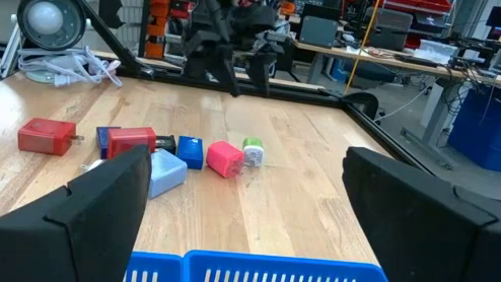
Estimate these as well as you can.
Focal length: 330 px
**Quick one: lateral offset from the jaws to the small red plug block at (46, 135)?**
21.9 cm to the left.

